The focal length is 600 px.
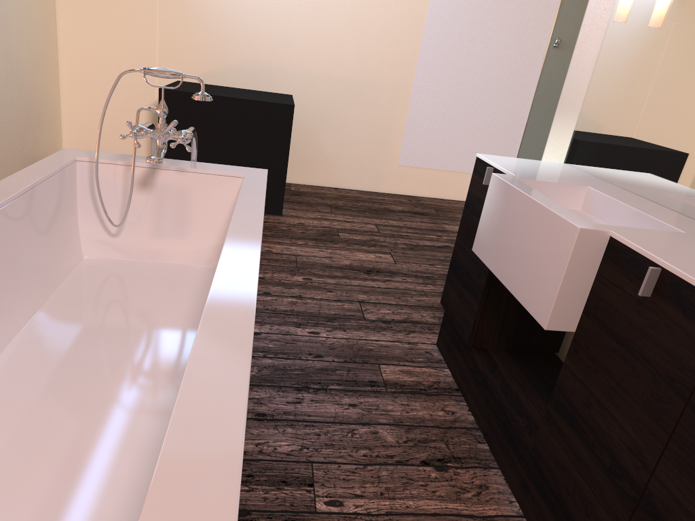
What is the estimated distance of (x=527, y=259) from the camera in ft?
5.29

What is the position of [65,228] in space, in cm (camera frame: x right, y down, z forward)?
(-102, -20, 217)

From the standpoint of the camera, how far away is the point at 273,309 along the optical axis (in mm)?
2793

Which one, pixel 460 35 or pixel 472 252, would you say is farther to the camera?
pixel 460 35

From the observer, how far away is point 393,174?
5.40m

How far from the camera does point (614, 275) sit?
1.35m

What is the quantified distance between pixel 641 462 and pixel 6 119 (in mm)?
4143

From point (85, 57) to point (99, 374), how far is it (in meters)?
4.03

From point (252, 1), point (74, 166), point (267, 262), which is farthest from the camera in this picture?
point (252, 1)

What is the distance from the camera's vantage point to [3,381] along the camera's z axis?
149 cm

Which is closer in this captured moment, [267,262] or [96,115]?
[267,262]

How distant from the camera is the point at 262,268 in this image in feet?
10.7

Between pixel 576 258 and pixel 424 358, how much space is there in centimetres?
122

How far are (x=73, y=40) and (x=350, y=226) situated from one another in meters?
2.66

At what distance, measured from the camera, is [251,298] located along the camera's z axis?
125cm

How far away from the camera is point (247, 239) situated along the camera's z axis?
63.1 inches

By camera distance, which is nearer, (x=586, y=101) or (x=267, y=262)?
(x=586, y=101)

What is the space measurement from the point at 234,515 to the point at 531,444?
4.06ft

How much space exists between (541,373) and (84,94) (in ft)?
14.3

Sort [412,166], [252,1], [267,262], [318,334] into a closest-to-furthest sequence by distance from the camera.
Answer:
[318,334]
[267,262]
[252,1]
[412,166]

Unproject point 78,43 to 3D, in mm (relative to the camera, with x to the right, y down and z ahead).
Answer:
(-2110, -1889, 4715)

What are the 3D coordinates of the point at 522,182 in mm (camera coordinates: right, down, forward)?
(531, -309, 1826)

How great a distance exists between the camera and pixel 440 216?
4.91 metres
